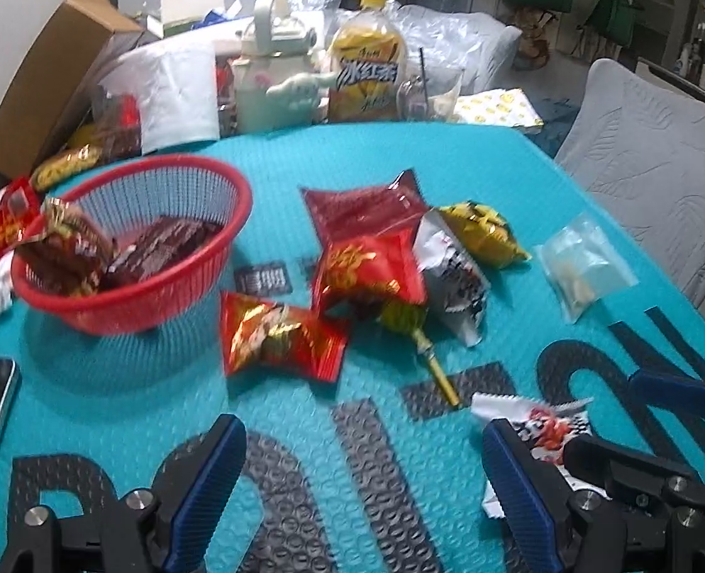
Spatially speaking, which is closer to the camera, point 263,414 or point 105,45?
point 263,414

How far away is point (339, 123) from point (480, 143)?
0.590ft

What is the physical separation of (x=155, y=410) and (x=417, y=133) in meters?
0.414

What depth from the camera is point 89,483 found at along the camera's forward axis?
147mm

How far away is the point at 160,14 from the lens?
51.4cm

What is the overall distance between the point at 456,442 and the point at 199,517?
0.480 feet

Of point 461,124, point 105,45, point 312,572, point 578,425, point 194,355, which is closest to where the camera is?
point 312,572

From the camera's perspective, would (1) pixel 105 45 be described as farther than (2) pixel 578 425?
Yes

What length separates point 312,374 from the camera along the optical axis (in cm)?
19.7

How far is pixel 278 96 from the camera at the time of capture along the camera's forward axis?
0.387 meters

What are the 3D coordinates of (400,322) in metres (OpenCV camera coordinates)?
(0.028, 0.021, 0.227)

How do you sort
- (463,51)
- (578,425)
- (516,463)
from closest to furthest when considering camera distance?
1. (516,463)
2. (578,425)
3. (463,51)

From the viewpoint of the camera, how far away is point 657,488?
8.1 centimetres

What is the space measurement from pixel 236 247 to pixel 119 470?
0.605ft

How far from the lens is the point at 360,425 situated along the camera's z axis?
19.0 cm

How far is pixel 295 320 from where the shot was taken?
0.672ft

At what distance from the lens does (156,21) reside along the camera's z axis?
19.77 inches

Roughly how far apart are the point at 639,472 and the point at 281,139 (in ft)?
1.387

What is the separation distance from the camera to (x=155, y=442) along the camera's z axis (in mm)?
171

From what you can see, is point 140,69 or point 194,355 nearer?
point 194,355

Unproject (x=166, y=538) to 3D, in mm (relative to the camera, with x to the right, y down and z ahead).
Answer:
(-39, 50, 60)

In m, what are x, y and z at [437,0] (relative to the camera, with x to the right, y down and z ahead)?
(0.469, -1.652, 1.738)

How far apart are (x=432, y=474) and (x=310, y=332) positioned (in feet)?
0.319
